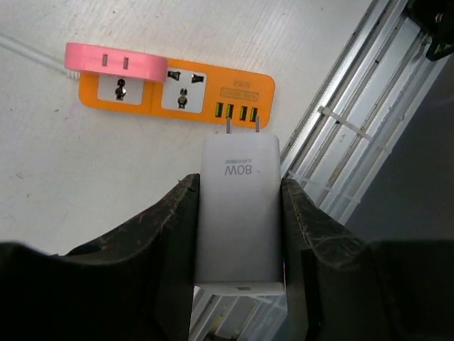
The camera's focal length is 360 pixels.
Is the pixel column number of the pink plug lower than that of the image's centre column? yes
To keep the pink plug in view, which half of the photo should you cover, the right or left? right
